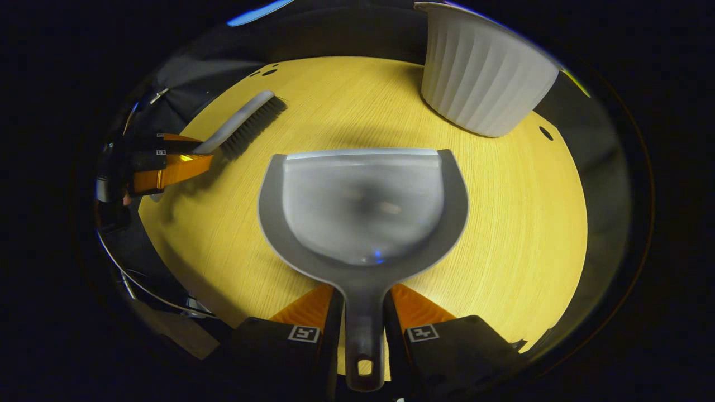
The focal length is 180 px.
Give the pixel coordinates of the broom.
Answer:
(248, 120)

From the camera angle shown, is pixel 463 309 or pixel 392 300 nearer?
pixel 392 300

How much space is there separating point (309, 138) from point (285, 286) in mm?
216

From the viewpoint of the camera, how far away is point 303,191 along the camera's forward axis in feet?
0.593

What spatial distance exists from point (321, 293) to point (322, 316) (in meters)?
0.030

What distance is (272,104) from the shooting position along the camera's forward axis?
230 mm

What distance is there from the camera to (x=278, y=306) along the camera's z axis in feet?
0.491

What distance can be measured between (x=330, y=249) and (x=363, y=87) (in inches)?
12.77

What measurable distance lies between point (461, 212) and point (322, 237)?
0.132 meters

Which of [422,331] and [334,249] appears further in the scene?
[334,249]

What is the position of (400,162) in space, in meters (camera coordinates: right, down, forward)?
(0.045, -0.052, 0.182)

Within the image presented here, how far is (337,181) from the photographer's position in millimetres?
182

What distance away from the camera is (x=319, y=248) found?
0.530 feet

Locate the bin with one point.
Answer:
(480,72)

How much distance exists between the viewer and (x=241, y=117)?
0.186 m

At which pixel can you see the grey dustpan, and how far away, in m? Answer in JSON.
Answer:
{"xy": [362, 206], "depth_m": 0.174}

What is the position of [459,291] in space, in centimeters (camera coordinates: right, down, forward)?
(10.5, 10.1, 14.4)

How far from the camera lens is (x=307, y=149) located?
0.219 metres

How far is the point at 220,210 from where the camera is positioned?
19.3 cm

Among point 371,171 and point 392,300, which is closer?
point 392,300
